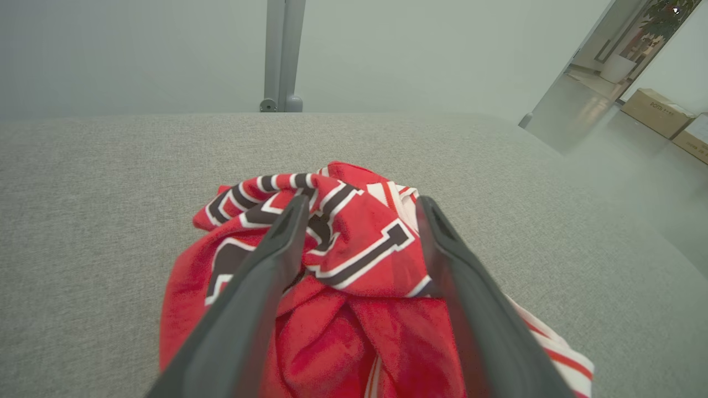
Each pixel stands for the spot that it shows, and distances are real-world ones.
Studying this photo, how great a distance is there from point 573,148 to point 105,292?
198.1 cm

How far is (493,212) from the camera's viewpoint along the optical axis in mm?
286

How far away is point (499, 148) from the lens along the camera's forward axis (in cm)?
41.3

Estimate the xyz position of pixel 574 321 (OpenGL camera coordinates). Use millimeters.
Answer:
(178, -106, -209)

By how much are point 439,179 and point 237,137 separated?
215 mm

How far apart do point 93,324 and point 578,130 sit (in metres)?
2.402

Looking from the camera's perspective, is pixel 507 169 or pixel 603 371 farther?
pixel 507 169

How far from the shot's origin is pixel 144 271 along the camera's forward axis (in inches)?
5.90

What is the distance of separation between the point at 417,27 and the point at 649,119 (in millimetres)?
3090

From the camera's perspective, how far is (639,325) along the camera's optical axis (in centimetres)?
22.6

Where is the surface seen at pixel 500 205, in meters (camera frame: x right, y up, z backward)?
(0.164, -0.017, -0.300)

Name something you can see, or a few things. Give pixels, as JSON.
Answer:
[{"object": "lettered folds", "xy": [354, 232]}]

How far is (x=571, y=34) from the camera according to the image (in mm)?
777

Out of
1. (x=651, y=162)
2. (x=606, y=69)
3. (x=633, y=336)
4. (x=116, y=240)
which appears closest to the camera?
(x=116, y=240)

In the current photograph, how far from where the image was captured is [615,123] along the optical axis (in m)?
2.165

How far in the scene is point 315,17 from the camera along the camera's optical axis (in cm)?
49.7

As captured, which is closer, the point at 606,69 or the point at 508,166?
the point at 508,166

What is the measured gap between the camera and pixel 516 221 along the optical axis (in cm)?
28.6
